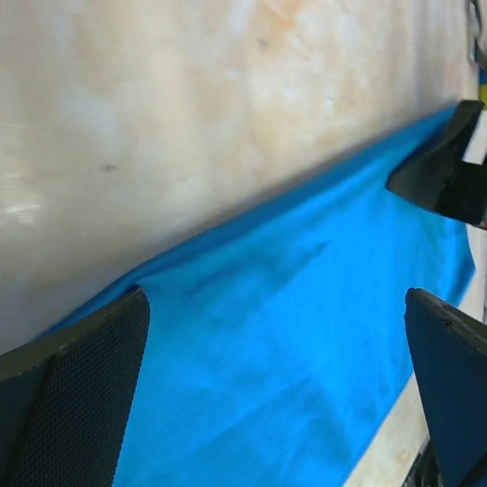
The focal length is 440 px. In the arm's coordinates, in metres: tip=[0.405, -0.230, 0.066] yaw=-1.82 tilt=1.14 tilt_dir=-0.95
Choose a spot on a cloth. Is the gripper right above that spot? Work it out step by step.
Cloth: at (277, 367)
Where the gripper would land: (183, 284)
Gap right in the picture: about 0.072 m
Gap up in the picture: about -0.058 m
Picture right, in the arm's axes = (cos(yaw), sin(yaw)) = (cos(-1.82), sin(-1.82)) = (-0.247, -0.969)
Picture up, in the arm's axes = (-sin(yaw), cos(yaw)) = (0.969, -0.247)
Move = gap right * picture right + gap up * picture up = 0.072 * (-0.247, -0.969) + (-0.058) * (0.969, -0.247) = (-0.074, -0.055) m
New position = tip + move = (0.405, -0.230) + (-0.074, -0.055) = (0.331, -0.285) m
Distance to move = sqrt((-0.074)^2 + (-0.055)^2) = 0.092 m
Lined up (within 0.02 m)? 0.092 >= 0.02, so no
